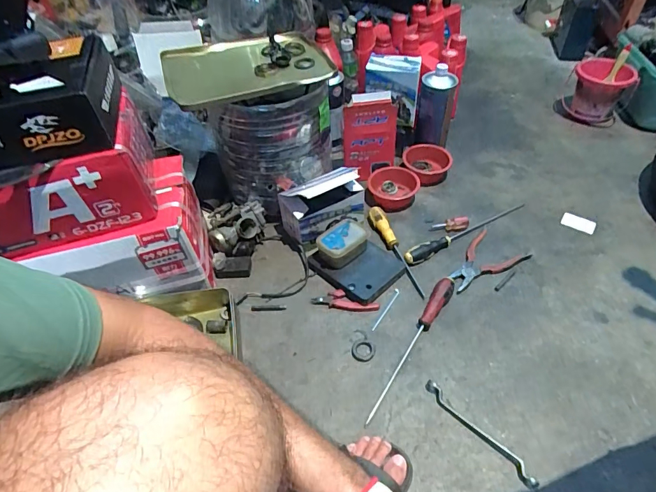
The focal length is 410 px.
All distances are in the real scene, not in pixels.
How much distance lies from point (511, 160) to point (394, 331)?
633 millimetres

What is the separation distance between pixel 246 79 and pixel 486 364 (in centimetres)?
72.1

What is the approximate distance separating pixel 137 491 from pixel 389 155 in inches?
36.94

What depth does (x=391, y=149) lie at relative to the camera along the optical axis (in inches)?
38.49

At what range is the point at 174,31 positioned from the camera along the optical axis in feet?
3.127

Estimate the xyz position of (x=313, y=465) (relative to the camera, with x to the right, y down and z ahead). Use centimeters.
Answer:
(-1.0, 17.2, 32.2)

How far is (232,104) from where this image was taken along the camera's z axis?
2.535 feet

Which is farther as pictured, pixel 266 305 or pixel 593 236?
pixel 593 236

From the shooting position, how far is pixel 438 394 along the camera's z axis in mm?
651

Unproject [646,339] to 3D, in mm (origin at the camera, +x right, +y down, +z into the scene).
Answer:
(571, 167, 705)

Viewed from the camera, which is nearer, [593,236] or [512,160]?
[593,236]

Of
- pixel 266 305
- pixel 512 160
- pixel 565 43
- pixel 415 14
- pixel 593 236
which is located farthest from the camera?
pixel 565 43

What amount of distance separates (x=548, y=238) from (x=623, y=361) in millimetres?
303

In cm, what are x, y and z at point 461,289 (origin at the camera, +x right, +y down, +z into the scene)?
(26.5, 8.5, 79.6)

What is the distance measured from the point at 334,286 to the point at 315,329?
0.098 m

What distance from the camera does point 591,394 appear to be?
64.6cm

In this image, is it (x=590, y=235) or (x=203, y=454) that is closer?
(x=203, y=454)

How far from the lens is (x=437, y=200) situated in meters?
0.993

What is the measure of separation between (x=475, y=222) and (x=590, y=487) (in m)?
0.535

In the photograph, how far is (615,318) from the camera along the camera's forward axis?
0.740m

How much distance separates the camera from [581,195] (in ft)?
3.201

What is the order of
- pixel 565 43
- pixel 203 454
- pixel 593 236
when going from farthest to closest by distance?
pixel 565 43 > pixel 593 236 > pixel 203 454

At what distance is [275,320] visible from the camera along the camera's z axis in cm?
78.0
